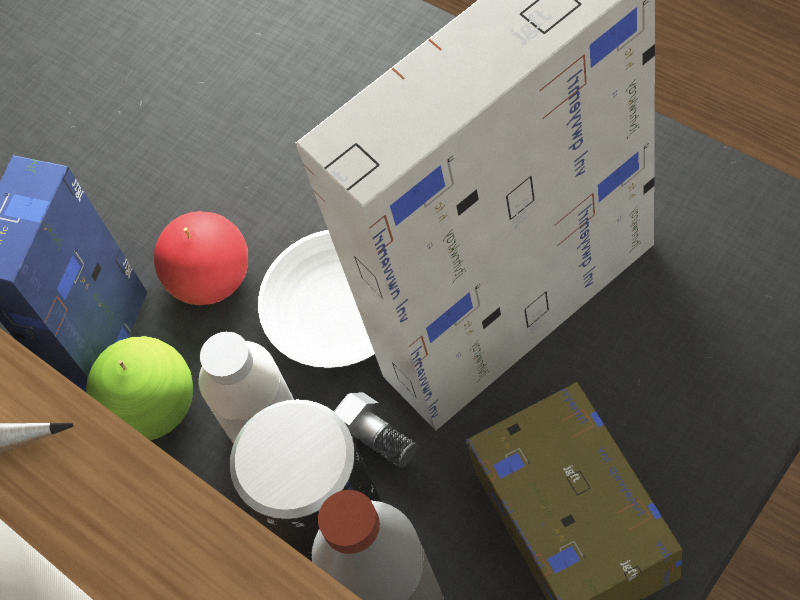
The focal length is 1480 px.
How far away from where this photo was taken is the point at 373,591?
784 millimetres

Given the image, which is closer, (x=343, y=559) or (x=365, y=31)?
(x=343, y=559)

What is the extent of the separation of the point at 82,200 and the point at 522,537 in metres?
0.346

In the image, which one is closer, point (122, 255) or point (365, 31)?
point (122, 255)

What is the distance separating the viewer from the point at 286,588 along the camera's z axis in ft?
2.038

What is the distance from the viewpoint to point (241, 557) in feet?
2.068

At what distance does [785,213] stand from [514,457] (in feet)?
0.895

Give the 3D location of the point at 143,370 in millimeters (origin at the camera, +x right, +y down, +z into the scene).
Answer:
(-165, 45, 954)

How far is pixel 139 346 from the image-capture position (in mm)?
966

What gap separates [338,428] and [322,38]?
0.391 meters

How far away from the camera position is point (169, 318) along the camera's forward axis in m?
1.042

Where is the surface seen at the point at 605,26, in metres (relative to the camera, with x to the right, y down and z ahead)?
(0.106, -0.141, 0.767)

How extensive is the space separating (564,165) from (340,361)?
9.10 inches

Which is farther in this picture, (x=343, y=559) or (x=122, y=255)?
(x=122, y=255)

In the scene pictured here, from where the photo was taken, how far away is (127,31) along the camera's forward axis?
3.840 ft

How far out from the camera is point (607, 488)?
87.5 cm

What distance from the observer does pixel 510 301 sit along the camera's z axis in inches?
36.03
